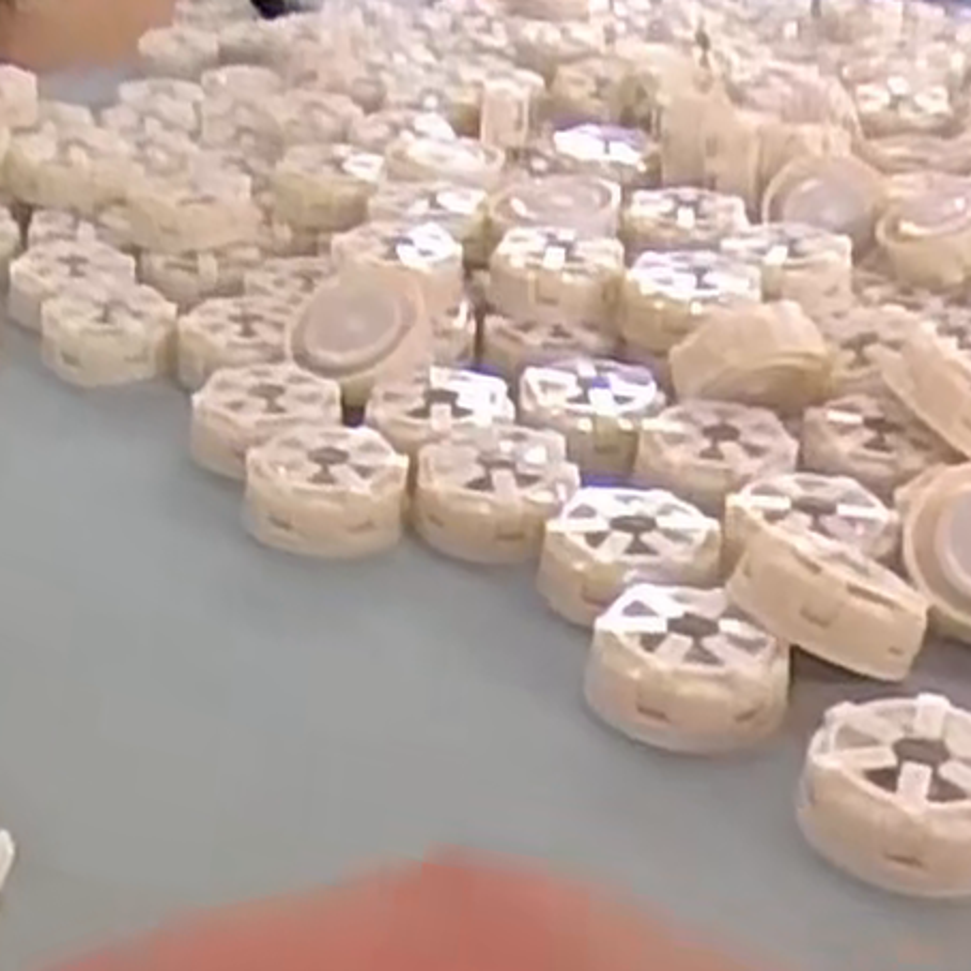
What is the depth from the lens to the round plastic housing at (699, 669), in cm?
54.1
